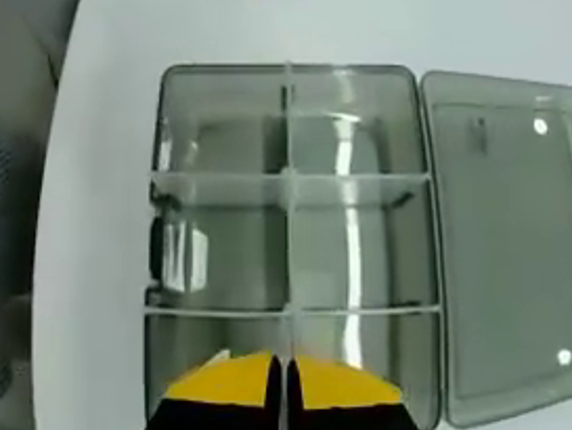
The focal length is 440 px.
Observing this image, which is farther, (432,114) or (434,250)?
(432,114)

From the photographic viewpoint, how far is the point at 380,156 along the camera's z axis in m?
0.222

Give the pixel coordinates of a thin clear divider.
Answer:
(283, 349)

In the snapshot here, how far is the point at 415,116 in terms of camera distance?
193 mm

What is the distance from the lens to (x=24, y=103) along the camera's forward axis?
23.7 cm

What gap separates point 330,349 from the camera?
0.203 metres

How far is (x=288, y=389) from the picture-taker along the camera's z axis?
100 millimetres

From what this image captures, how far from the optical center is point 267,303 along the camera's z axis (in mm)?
208

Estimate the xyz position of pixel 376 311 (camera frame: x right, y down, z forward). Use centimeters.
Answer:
(4.2, 4.6, 20.4)

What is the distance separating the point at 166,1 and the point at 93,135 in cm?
9.7

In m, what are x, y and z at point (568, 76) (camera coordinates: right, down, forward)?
(0.187, -0.085, 0.239)

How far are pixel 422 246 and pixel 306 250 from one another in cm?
5.5

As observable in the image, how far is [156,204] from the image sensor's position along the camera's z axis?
0.174 m

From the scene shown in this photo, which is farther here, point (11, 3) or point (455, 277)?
point (11, 3)

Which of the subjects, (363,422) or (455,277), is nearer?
(363,422)

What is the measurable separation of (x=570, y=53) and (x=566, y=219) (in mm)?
133

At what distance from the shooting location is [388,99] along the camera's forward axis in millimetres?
201
